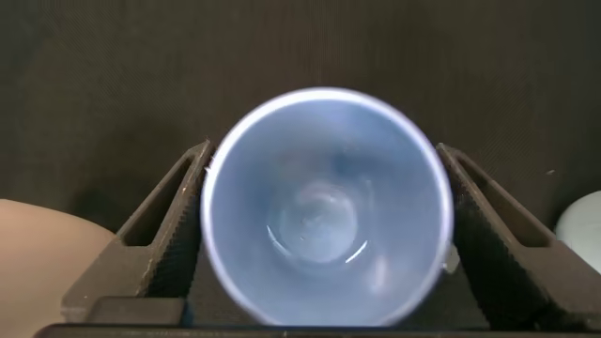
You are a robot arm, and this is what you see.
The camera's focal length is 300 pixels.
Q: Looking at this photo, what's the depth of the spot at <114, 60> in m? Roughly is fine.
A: roughly 0.23 m
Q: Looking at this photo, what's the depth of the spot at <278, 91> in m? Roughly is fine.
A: roughly 0.22 m
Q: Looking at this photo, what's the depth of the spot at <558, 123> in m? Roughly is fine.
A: roughly 0.20 m
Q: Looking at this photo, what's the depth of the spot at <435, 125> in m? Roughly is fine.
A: roughly 0.20 m
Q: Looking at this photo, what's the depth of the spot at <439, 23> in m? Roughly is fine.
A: roughly 0.22 m
